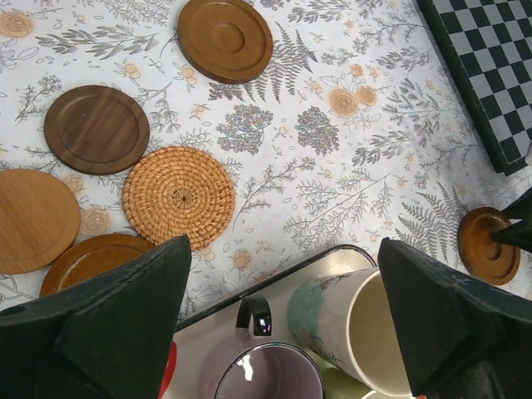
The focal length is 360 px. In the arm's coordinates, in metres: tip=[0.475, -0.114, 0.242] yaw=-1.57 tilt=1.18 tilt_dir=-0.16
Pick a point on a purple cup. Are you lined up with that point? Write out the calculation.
Purple cup: at (258, 367)
Going straight down, the gripper lands at: (203, 279)
Gap right in the image ≈ 0.058 m
Gap up in the image ≈ -0.082 m
Image right, in the arm's axes = (cos(yaw), sin(yaw)) = (cos(-1.57), sin(-1.57)) = (0.001, -1.000)
Image up, in the arm's axes = (-sin(yaw), cos(yaw)) = (1.000, 0.001)
Move = gap right * image right + gap up * image up = 0.058 * (0.001, -1.000) + (-0.082) * (1.000, 0.001) = (-0.082, -0.058) m
Target = tip + move = (0.475, -0.114) + (-0.082, -0.058) = (0.393, -0.172) m
Distance to move = sqrt((-0.082)^2 + (-0.058)^2) = 0.100 m
Lined up (within 0.02 m)? 0.100 >= 0.02, so no
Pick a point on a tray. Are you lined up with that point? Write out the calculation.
Tray: at (204, 328)
Going straight down, the gripper lands at: (203, 279)
Gap right in the image ≈ 0.004 m
Gap up in the image ≈ -0.045 m
Image right, in the arm's axes = (cos(yaw), sin(yaw)) = (cos(-1.57), sin(-1.57)) = (0.001, -1.000)
Image up, in the arm's axes = (-sin(yaw), cos(yaw)) = (1.000, 0.001)
Move = gap right * image right + gap up * image up = 0.004 * (0.001, -1.000) + (-0.045) * (1.000, 0.001) = (-0.045, -0.004) m
Target = tip + move = (0.475, -0.114) + (-0.045, -0.004) = (0.430, -0.118) m
Distance to move = sqrt((-0.045)^2 + (-0.004)^2) = 0.045 m
Lined up (within 0.02 m)? 0.045 >= 0.02, so no
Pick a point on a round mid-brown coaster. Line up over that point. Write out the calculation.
Round mid-brown coaster: at (178, 190)
Going straight down, the gripper lands at: (203, 279)
Gap right in the image ≈ -0.032 m
Gap up in the image ≈ 0.085 m
Image right, in the arm's axes = (cos(yaw), sin(yaw)) = (cos(-1.57), sin(-1.57)) = (0.001, -1.000)
Image up, in the arm's axes = (-sin(yaw), cos(yaw)) = (1.000, 0.001)
Move = gap right * image right + gap up * image up = -0.032 * (0.001, -1.000) + 0.085 * (1.000, 0.001) = (0.085, 0.032) m
Target = tip + move = (0.475, -0.114) + (0.085, 0.032) = (0.560, -0.082) m
Distance to move = sqrt(0.085^2 + 0.032^2) = 0.091 m
Already lined up (within 0.02 m)? 0.091 >= 0.02, so no
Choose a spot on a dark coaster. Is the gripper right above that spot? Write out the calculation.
Dark coaster: at (224, 29)
Going straight down, the gripper lands at: (203, 279)
Gap right in the image ≈ 0.000 m
Gap up in the image ≈ 0.282 m
Image right, in the arm's axes = (cos(yaw), sin(yaw)) = (cos(-1.57), sin(-1.57)) = (0.001, -1.000)
Image up, in the arm's axes = (-sin(yaw), cos(yaw)) = (1.000, 0.001)
Move = gap right * image right + gap up * image up = 0.000 * (0.001, -1.000) + 0.282 * (1.000, 0.001) = (0.282, 0.000) m
Target = tip + move = (0.475, -0.114) + (0.282, 0.000) = (0.757, -0.114) m
Distance to move = sqrt(0.282^2 + 0.000^2) = 0.282 m
Lined up (within 0.02 m)? 0.282 >= 0.02, so no
